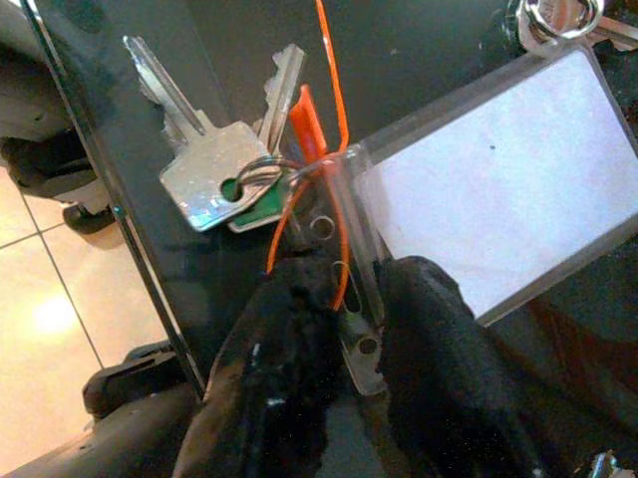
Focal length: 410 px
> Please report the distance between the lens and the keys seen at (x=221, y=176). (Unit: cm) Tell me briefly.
9.9 cm, roughly.
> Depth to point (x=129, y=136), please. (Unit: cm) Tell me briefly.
Looks like 10.7 cm.
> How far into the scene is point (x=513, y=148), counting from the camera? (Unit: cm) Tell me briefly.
Close to 11.2 cm.
